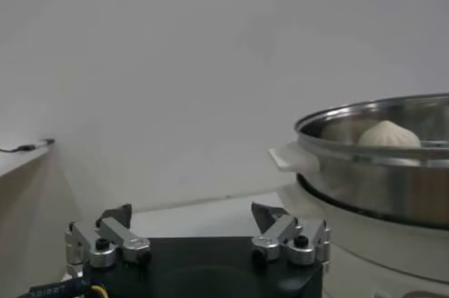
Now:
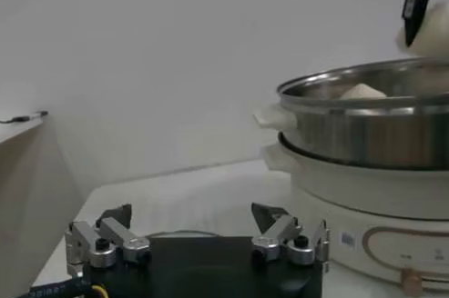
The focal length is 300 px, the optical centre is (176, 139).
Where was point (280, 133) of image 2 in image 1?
[300, 174]
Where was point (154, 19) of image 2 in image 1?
[165, 47]
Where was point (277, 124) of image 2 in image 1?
[297, 166]
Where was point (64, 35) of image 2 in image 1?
[73, 63]
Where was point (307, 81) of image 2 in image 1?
[327, 115]
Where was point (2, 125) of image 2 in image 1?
[7, 155]
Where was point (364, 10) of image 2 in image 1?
[383, 39]
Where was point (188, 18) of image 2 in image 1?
[199, 46]
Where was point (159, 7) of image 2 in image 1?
[170, 35]
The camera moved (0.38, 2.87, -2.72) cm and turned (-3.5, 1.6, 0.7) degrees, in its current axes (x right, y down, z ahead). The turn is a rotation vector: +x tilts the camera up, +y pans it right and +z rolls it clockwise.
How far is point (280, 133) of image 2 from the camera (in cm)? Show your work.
Same point in image 1: (300, 174)
Lens distortion: small
Corrected for the turn = (300, 174) rotated by (3.5, -1.6, -0.7) degrees = (290, 154)
Parallax in y = 154 - 133 = 21 px
Pixels from centre = 154 - 139 = 15 px
Depth = (focal length * move down - pixels from centre * move ahead) / parallax = (300 * 2.87 - 15 * (-2.72)) / 21 = (861 - (-40.8)) / 21 = 901.8 / 21 = 42.9 cm
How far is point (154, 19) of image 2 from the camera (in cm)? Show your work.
Same point in image 1: (165, 47)
Lens distortion: small
Corrected for the turn = (165, 47) rotated by (3.5, -1.6, -0.7) degrees = (155, 27)
Parallax in y = 27 - 19 = 8 px, too small to triangulate
Depth by eye ≈ 68.8 cm
